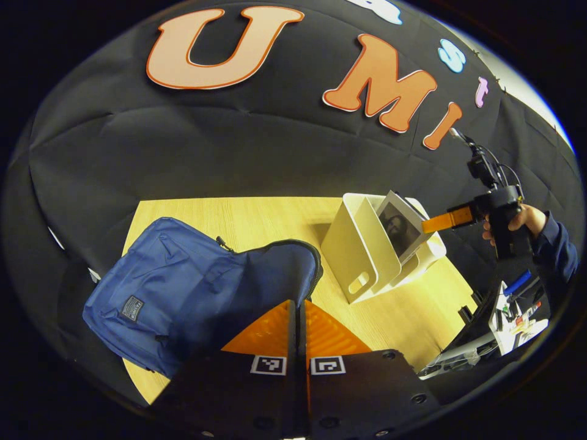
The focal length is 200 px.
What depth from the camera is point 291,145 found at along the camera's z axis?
0.527 m

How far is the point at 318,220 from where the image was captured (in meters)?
0.675

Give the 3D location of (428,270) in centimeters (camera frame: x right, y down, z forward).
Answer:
(51.9, 21.5, 59.8)

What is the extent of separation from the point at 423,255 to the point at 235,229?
571 millimetres

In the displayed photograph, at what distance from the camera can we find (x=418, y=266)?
0.481 m

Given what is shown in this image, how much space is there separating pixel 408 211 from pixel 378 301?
288 mm

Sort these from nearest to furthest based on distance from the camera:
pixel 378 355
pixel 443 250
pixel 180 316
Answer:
pixel 378 355 → pixel 180 316 → pixel 443 250

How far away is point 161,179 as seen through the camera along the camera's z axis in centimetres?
48.4

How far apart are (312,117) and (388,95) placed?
250 millimetres

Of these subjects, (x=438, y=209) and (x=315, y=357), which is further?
(x=438, y=209)

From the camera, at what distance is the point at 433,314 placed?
44.4 cm

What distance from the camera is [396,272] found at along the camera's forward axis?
402 millimetres

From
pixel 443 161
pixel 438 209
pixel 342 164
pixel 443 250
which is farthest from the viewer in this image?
pixel 438 209

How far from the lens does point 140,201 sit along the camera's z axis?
0.515 m

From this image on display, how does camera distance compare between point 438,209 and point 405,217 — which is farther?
point 438,209

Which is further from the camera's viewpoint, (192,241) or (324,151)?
(324,151)

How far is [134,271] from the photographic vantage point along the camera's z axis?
0.252 metres

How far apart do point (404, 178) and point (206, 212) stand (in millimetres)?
858

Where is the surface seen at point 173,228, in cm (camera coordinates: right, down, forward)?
(-24.2, 1.7, 34.3)

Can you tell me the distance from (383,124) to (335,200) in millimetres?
401

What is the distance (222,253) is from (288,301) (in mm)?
265

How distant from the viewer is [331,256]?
522mm

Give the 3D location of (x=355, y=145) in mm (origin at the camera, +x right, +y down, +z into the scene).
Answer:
(204, -281, 578)
